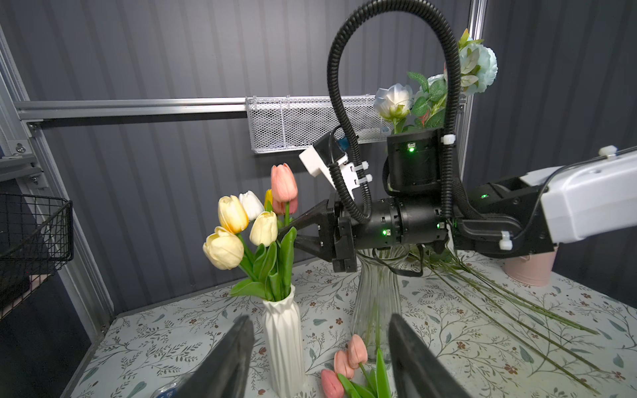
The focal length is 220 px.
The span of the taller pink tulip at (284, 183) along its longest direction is 2.0 inches.
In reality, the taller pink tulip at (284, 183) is 1.3 inches wide.
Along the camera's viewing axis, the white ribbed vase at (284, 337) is 13.3 inches out.
